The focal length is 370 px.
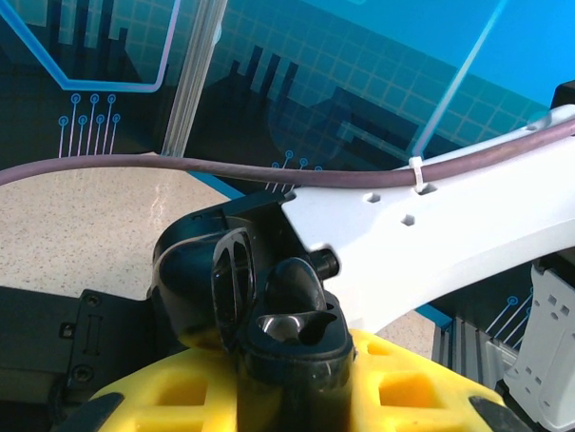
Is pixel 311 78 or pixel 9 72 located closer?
pixel 9 72

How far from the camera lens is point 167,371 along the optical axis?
0.07 m

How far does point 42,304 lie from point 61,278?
35.3 cm

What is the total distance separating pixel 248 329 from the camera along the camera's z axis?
0.216 ft

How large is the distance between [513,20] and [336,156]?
0.36 meters

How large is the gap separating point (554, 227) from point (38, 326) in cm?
21.3

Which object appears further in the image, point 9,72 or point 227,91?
point 227,91

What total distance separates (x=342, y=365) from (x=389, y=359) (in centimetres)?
1.8

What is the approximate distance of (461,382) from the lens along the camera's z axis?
64 millimetres

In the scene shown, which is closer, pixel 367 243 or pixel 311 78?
pixel 367 243

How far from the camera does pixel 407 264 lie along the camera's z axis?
0.14 meters

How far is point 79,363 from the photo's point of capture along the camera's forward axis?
137mm

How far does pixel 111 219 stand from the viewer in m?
0.59

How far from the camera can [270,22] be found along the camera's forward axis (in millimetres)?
735

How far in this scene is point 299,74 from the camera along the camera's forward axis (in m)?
0.74

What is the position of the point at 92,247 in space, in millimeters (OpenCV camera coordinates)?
(-272, 44, 515)

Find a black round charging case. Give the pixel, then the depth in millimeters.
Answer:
(294,372), 58 millimeters

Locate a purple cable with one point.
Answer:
(176, 166)

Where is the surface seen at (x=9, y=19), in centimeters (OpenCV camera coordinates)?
(-36.4, -25.7, 48.4)
